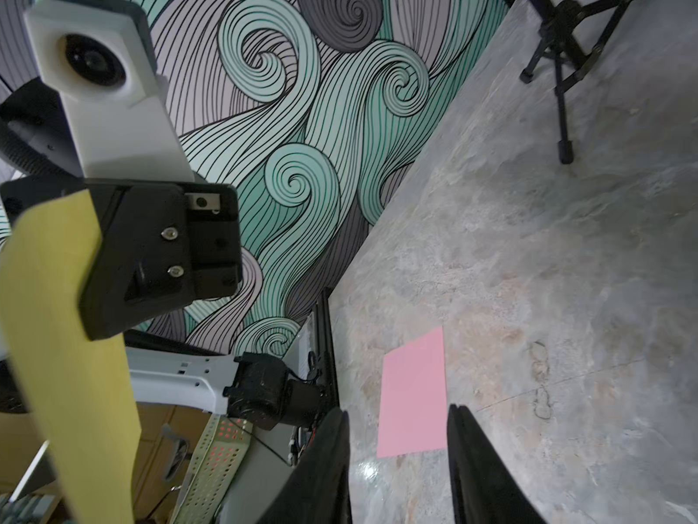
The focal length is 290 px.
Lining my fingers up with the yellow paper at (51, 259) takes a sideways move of 0.120 meters left.
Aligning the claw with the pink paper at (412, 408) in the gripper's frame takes 0.021 meters right and 0.205 meters down.
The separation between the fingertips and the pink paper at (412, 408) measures 0.266 meters.
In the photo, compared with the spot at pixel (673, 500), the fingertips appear higher.
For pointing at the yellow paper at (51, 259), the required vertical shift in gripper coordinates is up.
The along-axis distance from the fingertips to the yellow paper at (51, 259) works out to 0.028 meters.
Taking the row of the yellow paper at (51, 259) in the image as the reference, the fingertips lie below it.
